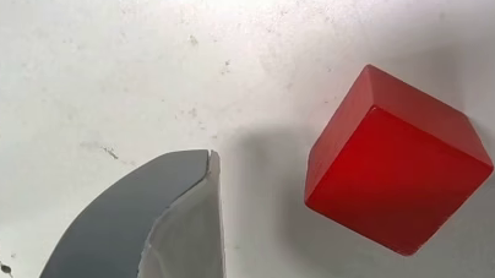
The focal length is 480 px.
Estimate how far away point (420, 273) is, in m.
0.208
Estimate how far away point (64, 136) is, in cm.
21.1
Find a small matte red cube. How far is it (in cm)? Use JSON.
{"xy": [397, 161], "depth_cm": 14.0}
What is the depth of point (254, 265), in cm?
22.6
